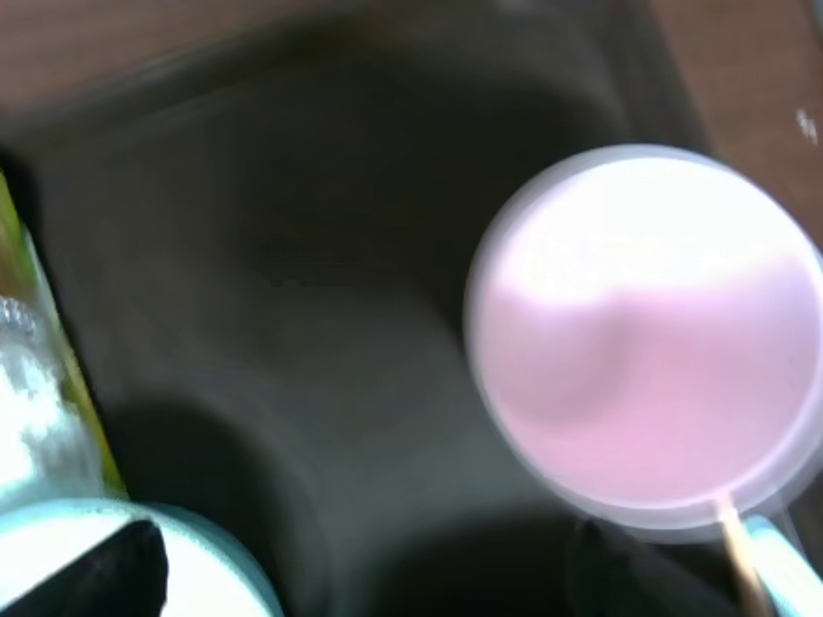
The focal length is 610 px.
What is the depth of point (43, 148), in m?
0.22
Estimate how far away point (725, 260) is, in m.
0.14
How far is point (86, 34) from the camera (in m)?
0.23
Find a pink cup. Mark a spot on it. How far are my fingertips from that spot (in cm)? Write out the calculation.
Where the fingertips would meet: at (363, 550), depth ≈ 9.5 cm
Pink cup: at (660, 347), depth ≈ 13.9 cm
Forward = object depth - fingertip depth = 13.9 - 9.5 = 4.4 cm
Right of the fingertips ≈ 6.8 cm
Down from the fingertips ≈ -3.1 cm
Straight-line distance = sqrt(forward^2 + right^2 + down^2) = sqrt(4.4^2 + 6.8^2 + (-3.1)^2) = 8.7 cm
